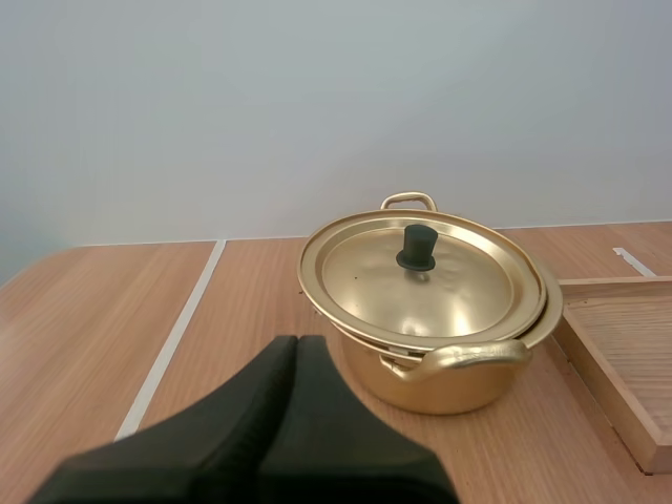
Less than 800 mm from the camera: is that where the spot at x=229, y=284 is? yes
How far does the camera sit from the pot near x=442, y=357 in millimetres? 196 mm
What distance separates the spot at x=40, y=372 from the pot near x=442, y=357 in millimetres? 316 mm
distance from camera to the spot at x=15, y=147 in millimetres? 445 mm
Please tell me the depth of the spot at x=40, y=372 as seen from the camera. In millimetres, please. 320 mm
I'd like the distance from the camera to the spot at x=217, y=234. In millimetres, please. 503 mm
